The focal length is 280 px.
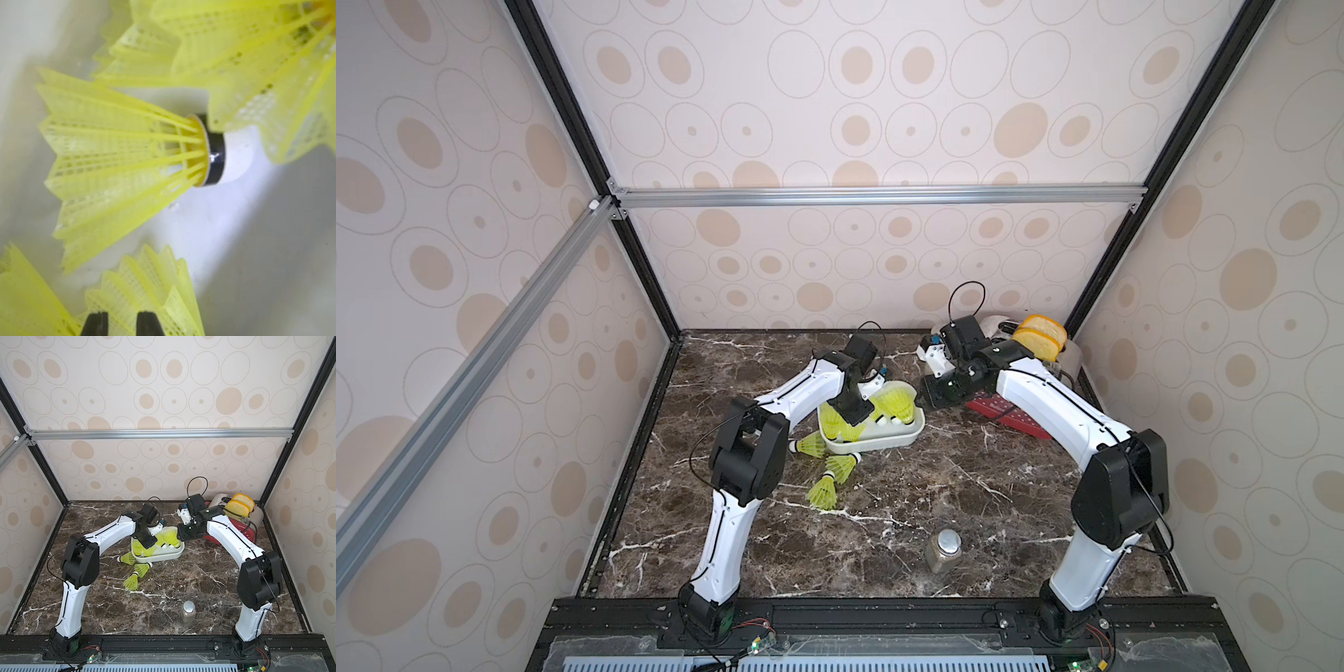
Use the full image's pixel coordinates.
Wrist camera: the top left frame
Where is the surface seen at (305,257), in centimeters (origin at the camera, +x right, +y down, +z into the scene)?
(6.1, 3.8, 14.3)

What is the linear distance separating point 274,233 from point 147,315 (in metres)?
0.076

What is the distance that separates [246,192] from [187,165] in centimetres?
4.6

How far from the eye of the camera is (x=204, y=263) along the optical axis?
0.139 meters

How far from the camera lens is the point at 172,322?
0.352ft

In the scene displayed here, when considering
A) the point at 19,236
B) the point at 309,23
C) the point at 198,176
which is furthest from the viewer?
the point at 19,236

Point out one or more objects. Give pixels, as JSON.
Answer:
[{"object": "shuttlecocks", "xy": [114, 158]}]

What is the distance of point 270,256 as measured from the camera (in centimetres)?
14.2

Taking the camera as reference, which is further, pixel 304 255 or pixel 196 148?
pixel 304 255

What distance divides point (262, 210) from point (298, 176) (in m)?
0.021

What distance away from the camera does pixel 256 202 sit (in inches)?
5.38

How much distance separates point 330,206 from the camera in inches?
5.53

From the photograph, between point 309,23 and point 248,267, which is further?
point 248,267

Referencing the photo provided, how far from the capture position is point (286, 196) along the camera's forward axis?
0.138 metres

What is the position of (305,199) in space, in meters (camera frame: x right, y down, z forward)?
(0.060, 0.013, 0.139)

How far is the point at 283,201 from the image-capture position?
138 mm

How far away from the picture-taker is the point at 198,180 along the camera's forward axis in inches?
4.05
